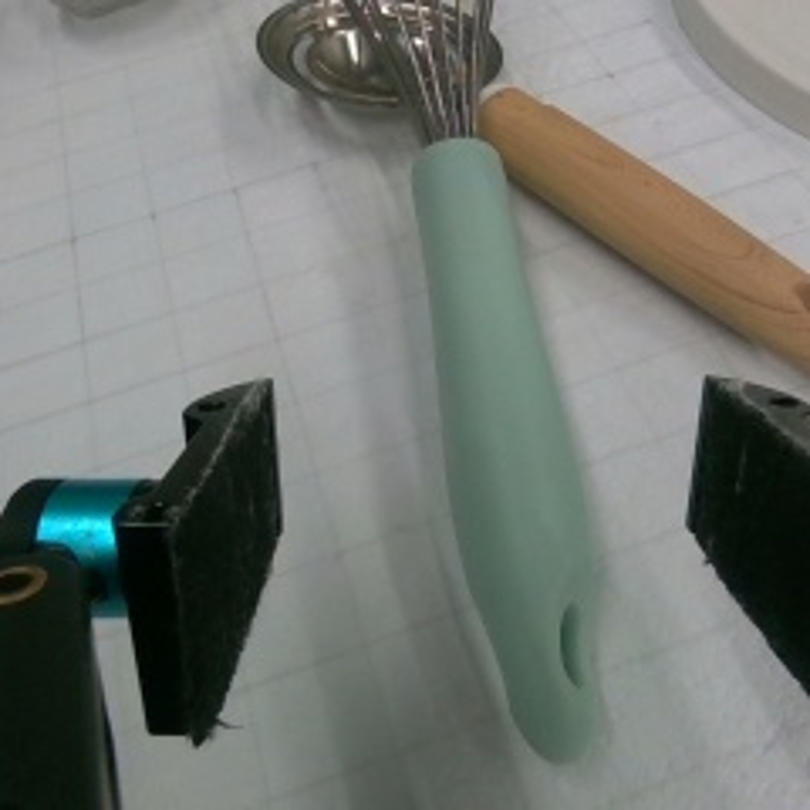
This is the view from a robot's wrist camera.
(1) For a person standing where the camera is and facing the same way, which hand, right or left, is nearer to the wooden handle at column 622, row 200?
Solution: right
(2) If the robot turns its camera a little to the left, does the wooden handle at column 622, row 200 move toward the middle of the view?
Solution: no
